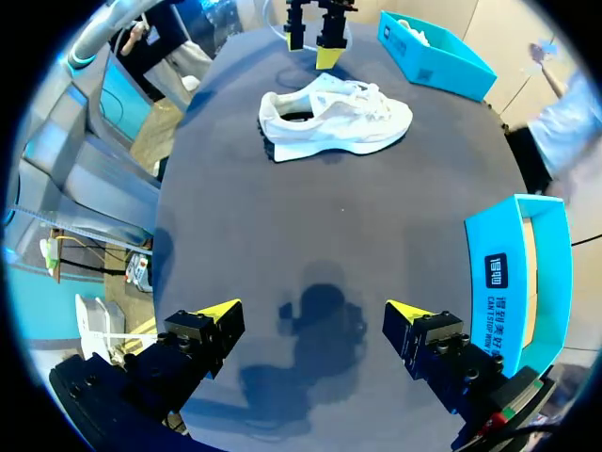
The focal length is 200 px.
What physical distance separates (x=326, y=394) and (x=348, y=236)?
278 mm

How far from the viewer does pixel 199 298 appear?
30.0 cm

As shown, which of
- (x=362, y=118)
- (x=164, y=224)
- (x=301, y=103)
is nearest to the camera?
(x=362, y=118)

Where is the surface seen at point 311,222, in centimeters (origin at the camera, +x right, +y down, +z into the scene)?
(-0.4, -1.5, 31.9)

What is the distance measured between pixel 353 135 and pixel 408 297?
0.923ft

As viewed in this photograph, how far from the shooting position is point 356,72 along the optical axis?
1.316 ft

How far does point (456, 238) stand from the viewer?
299mm

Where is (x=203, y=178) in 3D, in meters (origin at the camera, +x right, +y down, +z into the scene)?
(-0.226, -0.109, 0.350)

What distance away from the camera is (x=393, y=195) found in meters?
0.322

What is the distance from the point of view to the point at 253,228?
322 mm

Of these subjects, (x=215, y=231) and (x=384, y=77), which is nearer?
(x=215, y=231)

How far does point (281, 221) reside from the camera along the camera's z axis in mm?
322

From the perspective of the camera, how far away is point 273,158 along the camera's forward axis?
1.144 ft

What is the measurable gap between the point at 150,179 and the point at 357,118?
2.637 feet

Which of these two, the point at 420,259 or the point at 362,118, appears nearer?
the point at 362,118

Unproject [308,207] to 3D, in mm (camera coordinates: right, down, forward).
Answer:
(-10, -40, 324)

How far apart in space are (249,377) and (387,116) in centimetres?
51.8

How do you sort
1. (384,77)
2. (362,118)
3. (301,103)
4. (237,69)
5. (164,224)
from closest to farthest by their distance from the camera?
(362,118)
(301,103)
(164,224)
(384,77)
(237,69)

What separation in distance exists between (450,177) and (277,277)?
0.382 m

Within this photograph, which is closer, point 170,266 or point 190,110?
point 170,266

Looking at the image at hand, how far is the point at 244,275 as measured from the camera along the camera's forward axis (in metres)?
0.306

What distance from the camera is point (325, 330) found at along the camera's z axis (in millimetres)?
282

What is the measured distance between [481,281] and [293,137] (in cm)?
40.9
